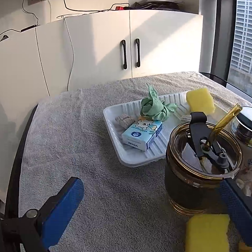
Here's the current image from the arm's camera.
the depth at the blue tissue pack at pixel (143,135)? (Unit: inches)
about 11.9 in

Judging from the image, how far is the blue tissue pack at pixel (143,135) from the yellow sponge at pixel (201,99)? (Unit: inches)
about 6.5 in

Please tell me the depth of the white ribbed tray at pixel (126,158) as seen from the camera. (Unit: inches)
about 10.7 in

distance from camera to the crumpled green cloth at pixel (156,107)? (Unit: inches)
about 12.1 in

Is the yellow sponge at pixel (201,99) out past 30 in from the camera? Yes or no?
no

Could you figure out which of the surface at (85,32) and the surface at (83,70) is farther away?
the surface at (83,70)

